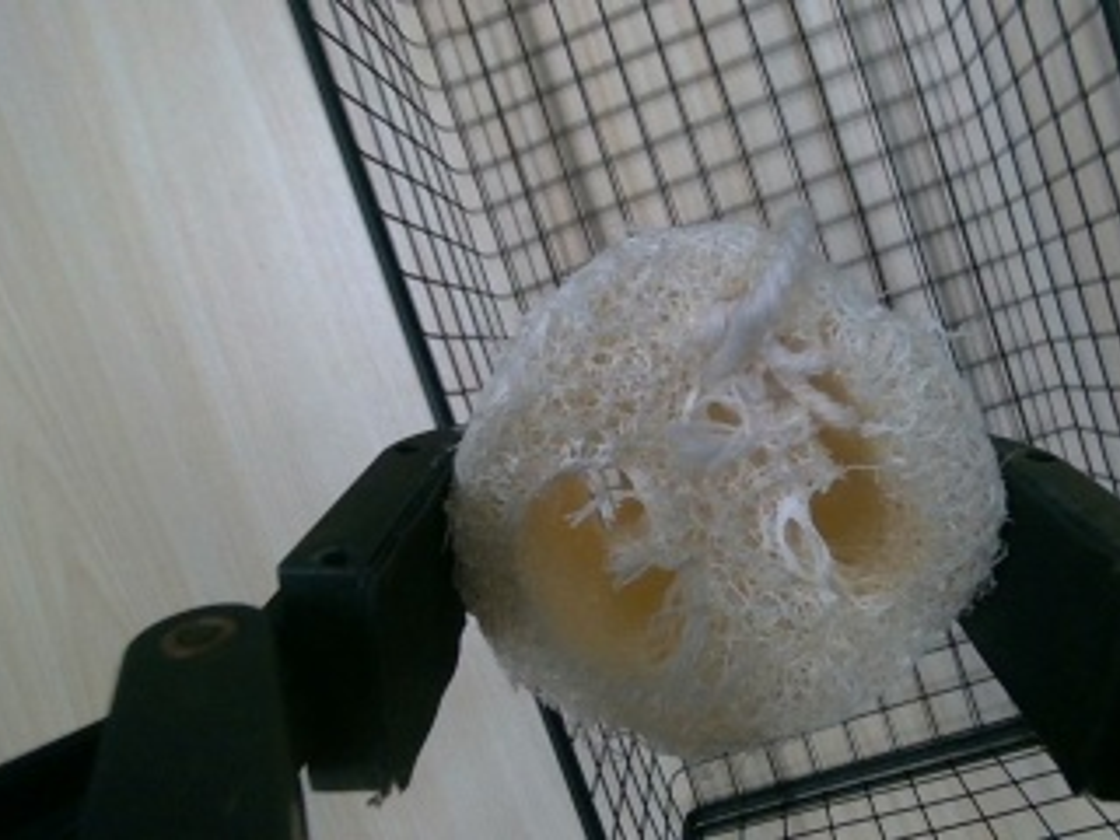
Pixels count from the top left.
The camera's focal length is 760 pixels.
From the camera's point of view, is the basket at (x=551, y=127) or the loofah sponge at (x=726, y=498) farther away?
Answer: The more distant is the basket.
